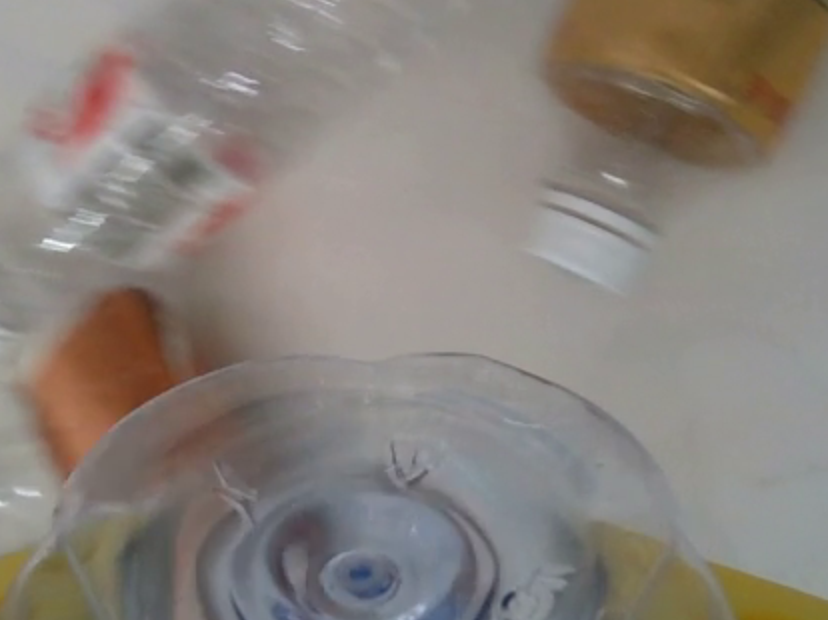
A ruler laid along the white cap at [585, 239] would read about 0.030 m.
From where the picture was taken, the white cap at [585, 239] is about 0.199 m away.
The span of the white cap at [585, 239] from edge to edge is 0.018 m.
